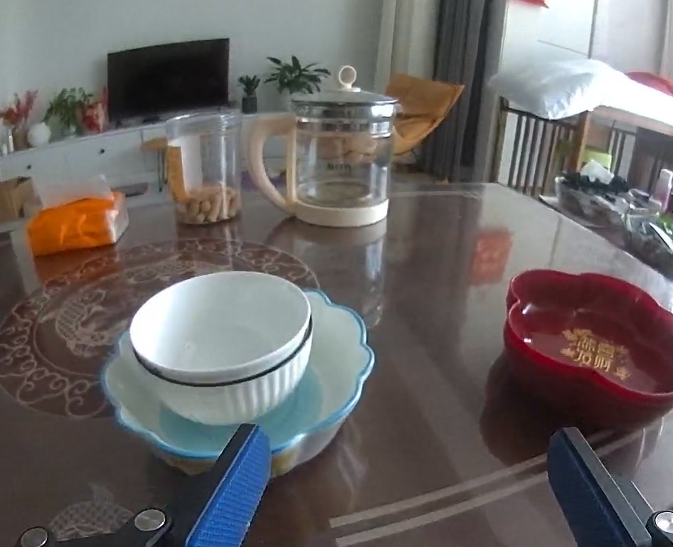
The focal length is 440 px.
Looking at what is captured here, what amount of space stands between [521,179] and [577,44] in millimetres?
1098

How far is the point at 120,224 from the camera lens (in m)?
0.584

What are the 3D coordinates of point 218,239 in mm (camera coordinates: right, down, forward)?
(-159, -47, 574)

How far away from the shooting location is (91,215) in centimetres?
54.8

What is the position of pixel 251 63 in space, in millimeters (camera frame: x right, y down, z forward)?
(-622, -1440, 2750)

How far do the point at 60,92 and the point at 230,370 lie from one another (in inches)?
128.50

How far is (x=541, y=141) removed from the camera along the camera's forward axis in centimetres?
221.9

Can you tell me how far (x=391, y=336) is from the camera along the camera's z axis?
14.73 inches

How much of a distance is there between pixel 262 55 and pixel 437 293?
9.286 ft

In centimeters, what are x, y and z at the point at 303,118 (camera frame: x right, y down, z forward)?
(-4.9, -20.8, 56.5)

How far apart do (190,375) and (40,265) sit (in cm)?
46.1

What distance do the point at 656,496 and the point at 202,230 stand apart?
603 millimetres

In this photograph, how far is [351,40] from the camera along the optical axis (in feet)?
9.263

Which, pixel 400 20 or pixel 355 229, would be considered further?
pixel 400 20

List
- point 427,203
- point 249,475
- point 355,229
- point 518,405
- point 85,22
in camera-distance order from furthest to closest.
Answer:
point 85,22
point 427,203
point 355,229
point 518,405
point 249,475

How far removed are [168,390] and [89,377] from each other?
0.155m

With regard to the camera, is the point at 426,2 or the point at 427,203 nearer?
the point at 427,203

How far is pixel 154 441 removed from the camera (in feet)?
0.651

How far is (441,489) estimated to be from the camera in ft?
0.755

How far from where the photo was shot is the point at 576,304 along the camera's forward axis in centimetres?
36.5

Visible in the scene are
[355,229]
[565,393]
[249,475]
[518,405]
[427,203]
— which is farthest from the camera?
[427,203]

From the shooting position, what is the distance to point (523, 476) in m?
0.233

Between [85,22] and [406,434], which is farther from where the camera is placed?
[85,22]
